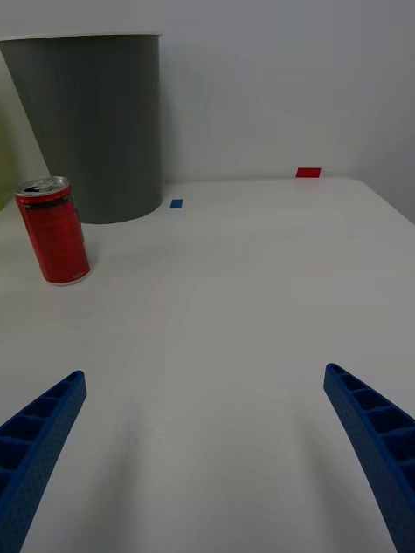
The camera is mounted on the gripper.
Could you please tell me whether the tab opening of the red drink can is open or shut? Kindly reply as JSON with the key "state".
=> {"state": "open"}
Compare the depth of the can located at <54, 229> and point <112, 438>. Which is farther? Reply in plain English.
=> Of the can located at <54, 229> and point <112, 438>, the one with the larger depth is the can located at <54, 229>.
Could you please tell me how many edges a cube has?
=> Twelve edges
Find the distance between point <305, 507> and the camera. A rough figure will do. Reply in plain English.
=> Relative to the camera, point <305, 507> sits at a depth of 183 mm.
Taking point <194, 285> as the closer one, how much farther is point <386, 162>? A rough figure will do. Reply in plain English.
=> Measured from the camera, point <386, 162> sits behind point <194, 285> by 272 mm.
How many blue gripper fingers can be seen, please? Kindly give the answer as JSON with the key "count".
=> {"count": 2}
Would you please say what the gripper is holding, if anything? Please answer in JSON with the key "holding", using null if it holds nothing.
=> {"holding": null}
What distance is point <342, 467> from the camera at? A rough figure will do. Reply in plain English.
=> Seen from the camera, point <342, 467> lies at a depth of 200 mm.
